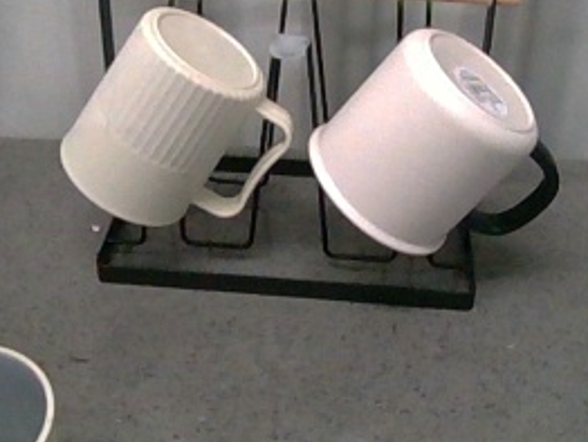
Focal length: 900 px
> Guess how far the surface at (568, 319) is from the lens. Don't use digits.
fifty-three centimetres
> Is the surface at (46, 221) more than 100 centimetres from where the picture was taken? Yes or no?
no
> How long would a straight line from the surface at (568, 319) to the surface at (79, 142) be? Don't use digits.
thirty centimetres
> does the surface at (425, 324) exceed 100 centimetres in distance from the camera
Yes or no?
no
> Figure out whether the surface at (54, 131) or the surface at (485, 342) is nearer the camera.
the surface at (485, 342)
